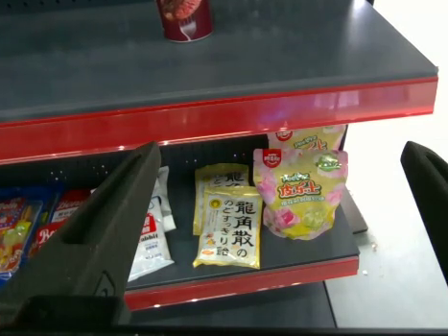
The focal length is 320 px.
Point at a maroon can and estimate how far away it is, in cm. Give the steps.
Location: (182, 4)
Edge pixels: (161, 17), (209, 10)
Size in pixels = sqrt((209 - 161)^2 + (17 - 10)^2) = 49 px
Real size ≈ 5.9 cm
Distance = focal length * real size / size in pixels = 320 * 5.9 / 49 = 38.5 cm
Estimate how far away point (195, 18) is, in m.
0.388
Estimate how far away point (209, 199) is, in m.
0.725
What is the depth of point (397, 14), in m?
2.372
